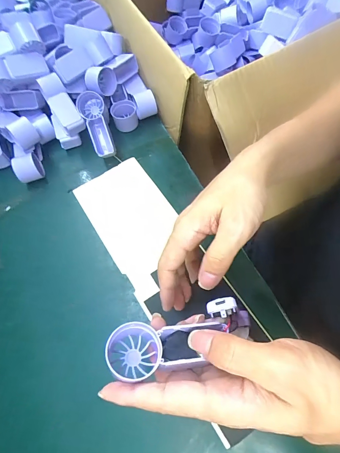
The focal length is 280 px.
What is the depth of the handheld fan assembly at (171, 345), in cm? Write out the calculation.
Endpoints: (105, 359), (249, 320)
Real size ≈ 11.5 cm
Apparent size = √((249 − 105)² + (359 − 320)²) = 149 px
Distance from the camera = focal length × real size ÷ apparent size = 280 × 11.5 ÷ 149 = 21.6 cm
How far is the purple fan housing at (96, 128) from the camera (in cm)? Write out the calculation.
Endpoints: (84, 91), (112, 156)
Real size ≈ 10.6 cm
Apparent size = √((112 − 84)² + (156 − 91)²) = 71 px
Distance from the camera = focal length × real size ÷ apparent size = 280 × 10.6 ÷ 71 = 41.8 cm
